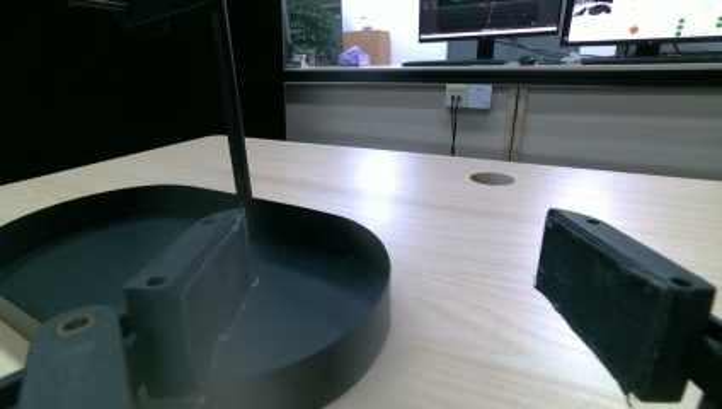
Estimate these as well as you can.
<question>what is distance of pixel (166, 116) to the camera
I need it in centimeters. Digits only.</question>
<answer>114.8</answer>
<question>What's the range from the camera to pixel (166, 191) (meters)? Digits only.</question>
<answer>0.337</answer>
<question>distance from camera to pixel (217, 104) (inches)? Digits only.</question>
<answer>51.3</answer>
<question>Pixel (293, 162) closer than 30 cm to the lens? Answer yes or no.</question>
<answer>no</answer>
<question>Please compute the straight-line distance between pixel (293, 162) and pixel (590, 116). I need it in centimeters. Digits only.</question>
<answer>115.9</answer>
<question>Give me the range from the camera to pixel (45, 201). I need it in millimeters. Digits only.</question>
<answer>400</answer>
